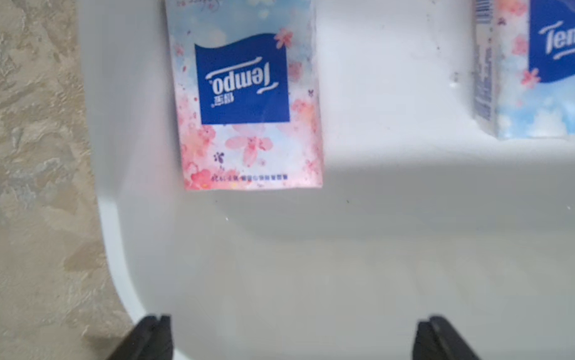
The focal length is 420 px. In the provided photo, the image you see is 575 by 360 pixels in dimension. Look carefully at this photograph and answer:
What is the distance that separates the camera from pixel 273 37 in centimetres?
13.9

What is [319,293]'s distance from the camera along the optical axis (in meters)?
0.170

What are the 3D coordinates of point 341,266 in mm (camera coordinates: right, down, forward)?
(22, 32, 184)

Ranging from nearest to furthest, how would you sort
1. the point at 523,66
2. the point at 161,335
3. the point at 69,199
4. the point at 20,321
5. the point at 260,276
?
the point at 161,335 < the point at 523,66 < the point at 260,276 < the point at 69,199 < the point at 20,321

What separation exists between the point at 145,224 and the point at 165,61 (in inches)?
2.07

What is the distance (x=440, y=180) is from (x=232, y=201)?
9.0cm

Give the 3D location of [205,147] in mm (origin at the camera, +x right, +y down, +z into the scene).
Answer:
(-30, -12, 156)

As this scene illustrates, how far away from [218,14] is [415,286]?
0.401 feet

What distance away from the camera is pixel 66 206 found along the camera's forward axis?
19.7 centimetres

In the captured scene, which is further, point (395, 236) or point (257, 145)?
point (395, 236)

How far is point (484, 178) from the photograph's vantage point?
18.1 centimetres

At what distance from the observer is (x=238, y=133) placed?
15.2 cm

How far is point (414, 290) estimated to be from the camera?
17.2 cm

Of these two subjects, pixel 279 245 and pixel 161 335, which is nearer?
pixel 161 335

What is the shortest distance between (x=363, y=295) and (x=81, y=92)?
14.0 centimetres

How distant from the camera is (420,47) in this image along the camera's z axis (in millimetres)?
164

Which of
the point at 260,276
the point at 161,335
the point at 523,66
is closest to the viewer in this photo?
the point at 161,335

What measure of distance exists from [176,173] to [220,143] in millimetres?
19

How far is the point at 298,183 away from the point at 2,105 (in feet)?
0.440

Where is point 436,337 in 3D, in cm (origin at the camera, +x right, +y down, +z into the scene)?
(3.0, 2.8, 9.0)

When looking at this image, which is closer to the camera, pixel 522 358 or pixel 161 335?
pixel 161 335

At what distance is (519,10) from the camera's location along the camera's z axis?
13.6cm

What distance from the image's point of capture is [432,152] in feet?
0.586
